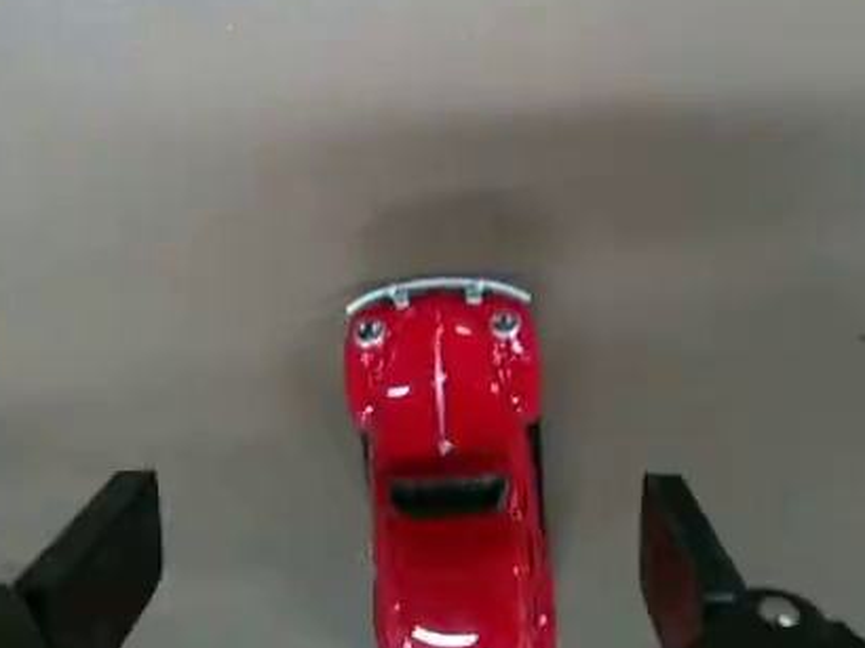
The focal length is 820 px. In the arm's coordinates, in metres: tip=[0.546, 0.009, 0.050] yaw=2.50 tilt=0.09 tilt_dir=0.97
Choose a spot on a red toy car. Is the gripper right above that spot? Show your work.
Red toy car: at (446, 484)
Where the gripper would land: (412, 430)
Gap right in the image: about 0.008 m
Gap up in the image: about -0.010 m
Image right, in the arm's axes = (cos(yaw), sin(yaw)) = (cos(2.50), sin(2.50)) = (-0.801, 0.598)
Image up, in the arm's axes = (-sin(yaw), cos(yaw)) = (-0.598, -0.801)
Move = gap right * image right + gap up * image up = 0.008 * (-0.801, 0.598) + (-0.010) * (-0.598, -0.801) = (0.000, 0.013) m
Goal = tip + move = (0.546, 0.009) + (0.000, 0.013) = (0.546, 0.022) m
Distance to move = sqrt(0.000^2 + 0.013^2) = 0.013 m
Lined up (within 0.02 m)? 0.013 < 0.02, so yes
